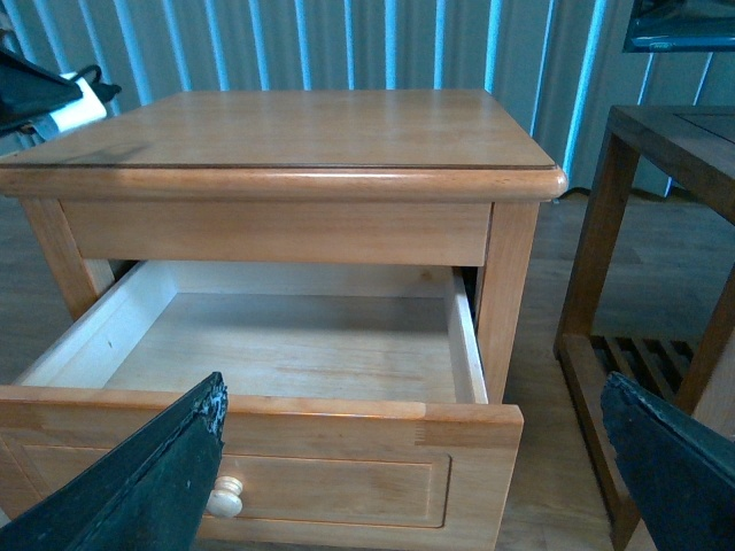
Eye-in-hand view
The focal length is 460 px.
Let me know the depth of pixel column 557, row 428.
Answer: approx. 716 mm
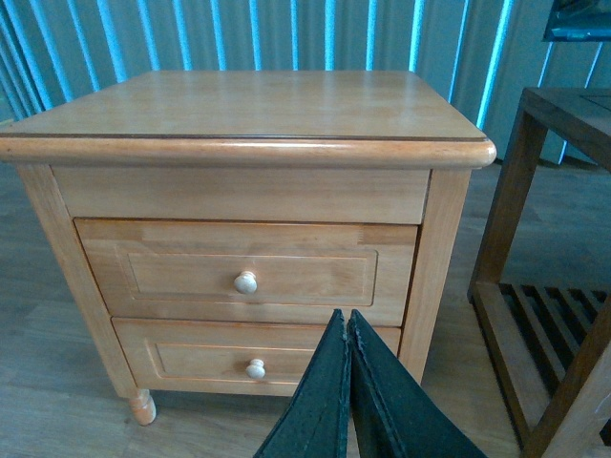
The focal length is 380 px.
Let me know the depth of pixel column 314, row 255.
Answer: approx. 410 mm
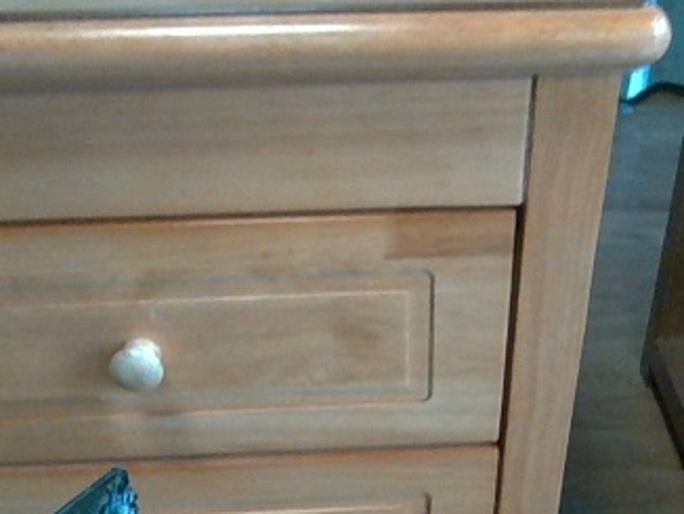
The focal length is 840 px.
Let me know the depth of pixel column 5, row 131.
Answer: approx. 356 mm
